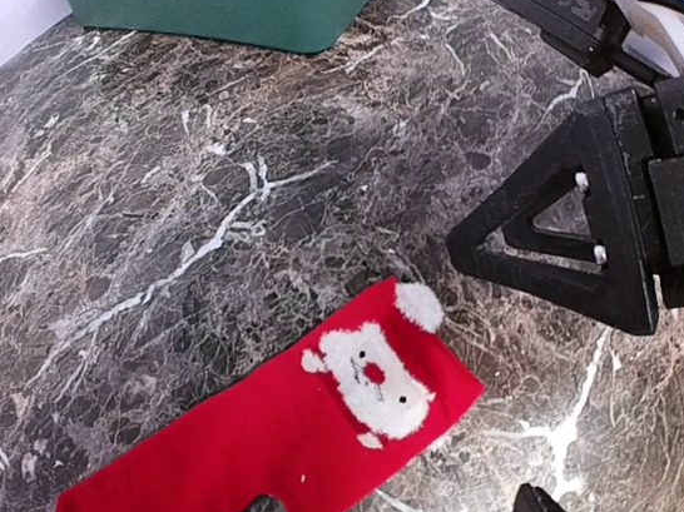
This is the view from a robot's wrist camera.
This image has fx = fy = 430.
In this shot from the gripper camera, is the small white tuft located at (416,302) aligned to within 3 centimeters with the direction the gripper points? Yes or no?
=> yes
Should the red sock located at (335,414) be moved right in order to line up with the stationary gripper? Yes or no?
=> yes
Is the face motif located at (380,391) farther from the gripper's fingertips than 20 centimeters, taking the shortest straight path? Yes or no?
=> no
